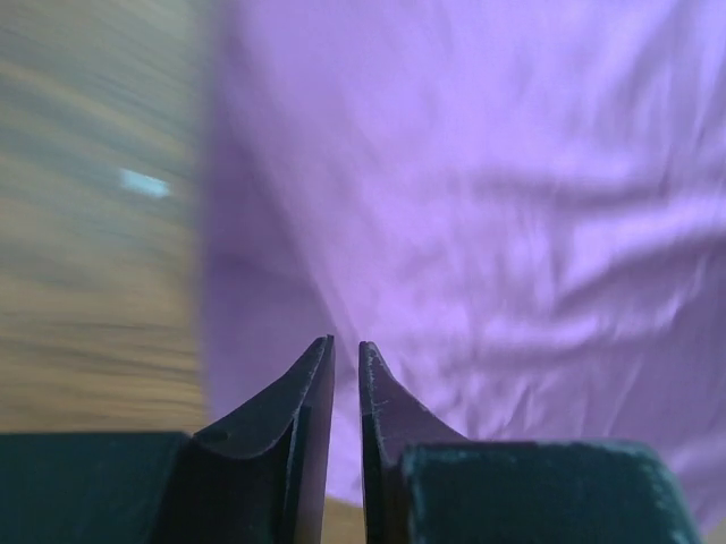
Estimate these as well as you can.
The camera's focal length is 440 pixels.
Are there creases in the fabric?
Yes, the fabric has several soft creases and folds.
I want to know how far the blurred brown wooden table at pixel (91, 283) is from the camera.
174 mm
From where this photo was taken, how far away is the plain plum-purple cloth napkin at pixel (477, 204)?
199 mm
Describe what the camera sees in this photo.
A wrinkled purple cloth lies across a brown, wood-grained surface, filling most of the view. Two dark gripper fingers reach in from the bottom edge. The picture is rather blurry, and a small pale bright patch shows on the brown surface at the left.
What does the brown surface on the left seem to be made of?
Wood, or a wood-look material
